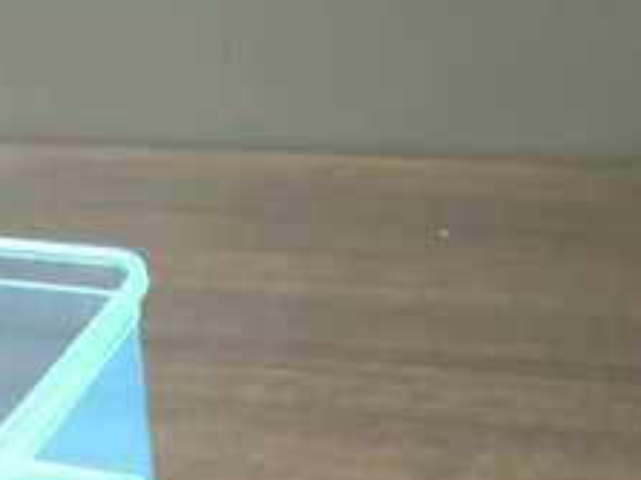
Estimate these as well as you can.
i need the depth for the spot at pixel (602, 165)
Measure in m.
Depth: 0.610m.
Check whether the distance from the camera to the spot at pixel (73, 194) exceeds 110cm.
No
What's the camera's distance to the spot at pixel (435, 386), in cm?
It's about 42.3cm away.
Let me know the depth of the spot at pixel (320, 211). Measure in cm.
Somewhere near 58.0cm.
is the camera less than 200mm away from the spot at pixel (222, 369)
No
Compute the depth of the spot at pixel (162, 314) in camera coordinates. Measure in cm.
About 49.2cm from the camera.
